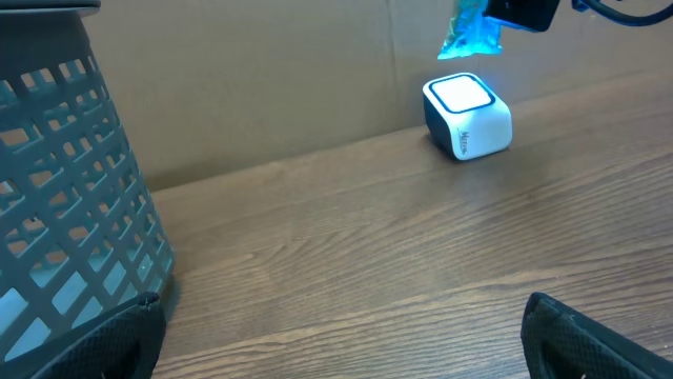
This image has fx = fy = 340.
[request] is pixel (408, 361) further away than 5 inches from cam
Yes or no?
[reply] yes
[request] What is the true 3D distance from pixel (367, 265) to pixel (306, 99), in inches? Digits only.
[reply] 13.8
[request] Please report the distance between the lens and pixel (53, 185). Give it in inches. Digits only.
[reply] 8.2
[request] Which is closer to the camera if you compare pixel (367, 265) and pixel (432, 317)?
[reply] pixel (432, 317)
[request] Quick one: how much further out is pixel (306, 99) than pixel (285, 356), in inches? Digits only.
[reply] 12.5
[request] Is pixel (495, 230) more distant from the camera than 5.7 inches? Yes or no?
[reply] yes
